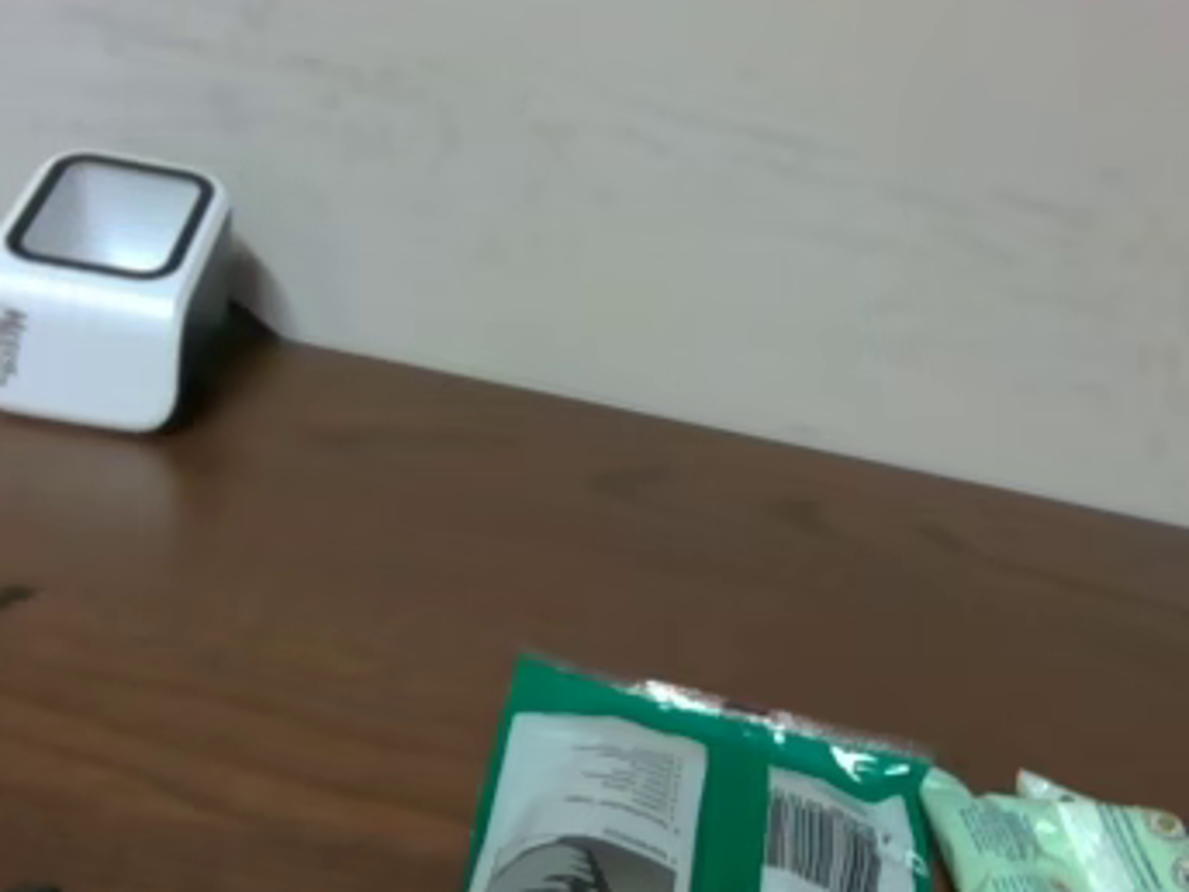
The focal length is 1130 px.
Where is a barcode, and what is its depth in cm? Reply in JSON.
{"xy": [824, 845], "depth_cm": 32.8}
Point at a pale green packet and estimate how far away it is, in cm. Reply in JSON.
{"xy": [1087, 883], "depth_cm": 32.7}
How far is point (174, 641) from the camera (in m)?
0.381
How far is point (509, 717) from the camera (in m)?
0.347
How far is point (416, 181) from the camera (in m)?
0.572
